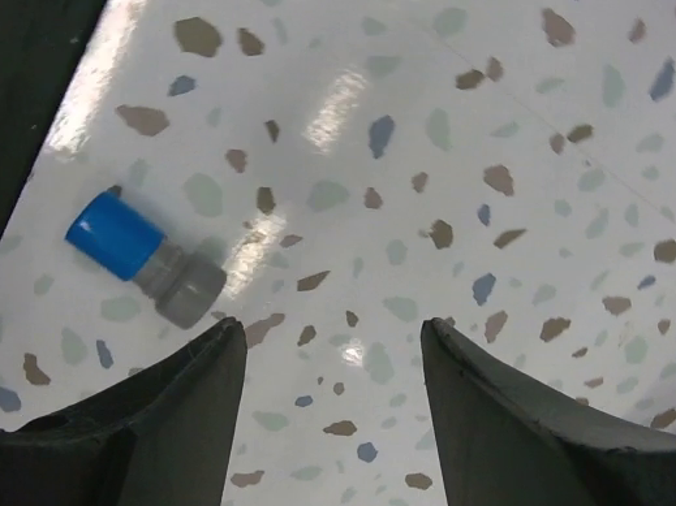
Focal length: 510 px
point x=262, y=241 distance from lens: 24.6 cm
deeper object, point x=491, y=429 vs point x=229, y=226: Point x=229, y=226
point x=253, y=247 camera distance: 24.6 cm
